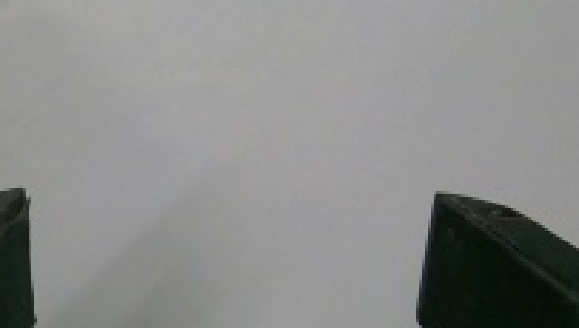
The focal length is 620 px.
<question>I want to know how far the surface at (332, 212) is from the camera.</question>
<answer>0.185 m, roughly.</answer>
<question>Tell me how far into the scene the surface at (449, 309) sits, measured from the camera.</question>
<answer>0.102 m, roughly.</answer>
<question>I want to know how far the surface at (195, 263) is from the surface at (352, 166).</question>
<answer>~0.061 m</answer>
<question>How far does the surface at (318, 158) sit from the surface at (434, 249)?</question>
<answer>My estimate is 0.089 m.</answer>
<question>Which sits closer to the camera, the surface at (318, 158) or the surface at (195, 263), in this frame?</question>
<answer>The surface at (195, 263) is closest.</answer>
<question>Depth-wise, which is further back, the surface at (84, 132) or the surface at (434, 249)?</question>
<answer>Farther: the surface at (84, 132)</answer>
<question>Any idea how far the surface at (84, 132) is from the surface at (332, 212)?</question>
<answer>The distance is about 0.075 m.</answer>
